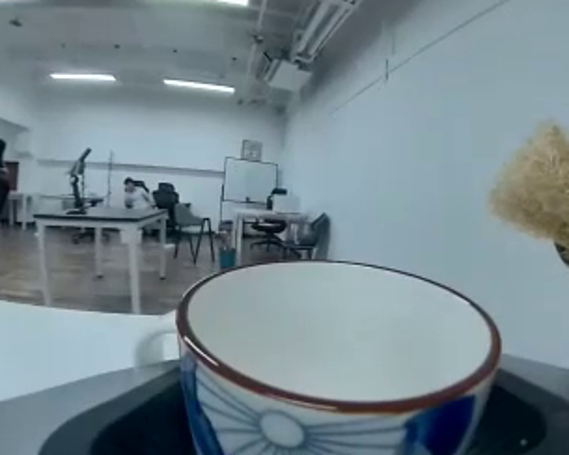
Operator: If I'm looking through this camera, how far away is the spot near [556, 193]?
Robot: 0.09 meters
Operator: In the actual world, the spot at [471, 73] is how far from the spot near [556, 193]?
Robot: 1.80 meters
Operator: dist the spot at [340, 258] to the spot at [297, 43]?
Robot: 2.69 meters
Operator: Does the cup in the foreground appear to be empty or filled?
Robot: The cup appears to be empty.
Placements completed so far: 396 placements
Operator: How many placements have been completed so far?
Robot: A total of 396 placements have been completed so far.
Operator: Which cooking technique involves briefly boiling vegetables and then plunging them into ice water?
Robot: Blanching
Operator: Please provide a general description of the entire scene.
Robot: A decorated cup stands in the foreground, with a tan, fluffy object visible at the right edge. Behind it is a room with pale walls, ceiling lights, tables, chairs and a whiteboard. A person is visible in the background near the tables.
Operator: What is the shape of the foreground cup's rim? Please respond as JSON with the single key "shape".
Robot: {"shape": "round"}
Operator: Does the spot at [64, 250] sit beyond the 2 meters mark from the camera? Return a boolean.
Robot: true
